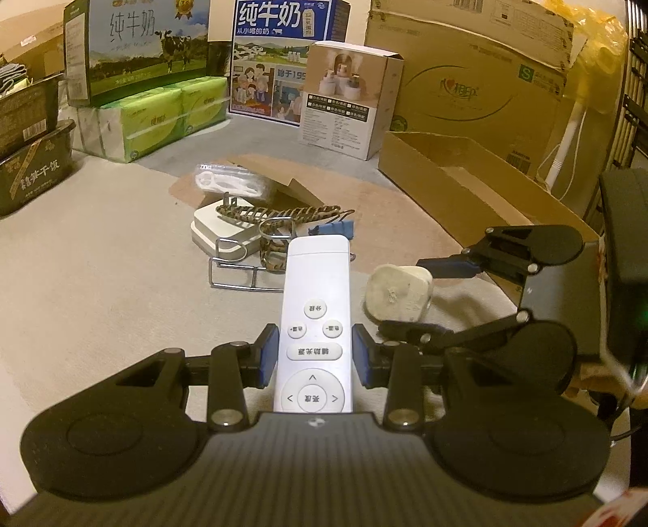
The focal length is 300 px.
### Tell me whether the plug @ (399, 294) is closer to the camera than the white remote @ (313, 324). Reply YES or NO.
NO

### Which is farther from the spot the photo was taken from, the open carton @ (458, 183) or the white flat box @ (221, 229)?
the open carton

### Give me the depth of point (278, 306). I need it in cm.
23.4 centimeters

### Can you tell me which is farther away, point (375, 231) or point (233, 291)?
point (375, 231)

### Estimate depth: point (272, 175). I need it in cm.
28.0 centimeters

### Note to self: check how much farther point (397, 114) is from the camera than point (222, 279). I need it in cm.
28.6 centimeters

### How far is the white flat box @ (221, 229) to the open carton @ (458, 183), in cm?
25.8 centimeters

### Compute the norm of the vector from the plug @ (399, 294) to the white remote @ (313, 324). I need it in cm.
9.2 centimeters

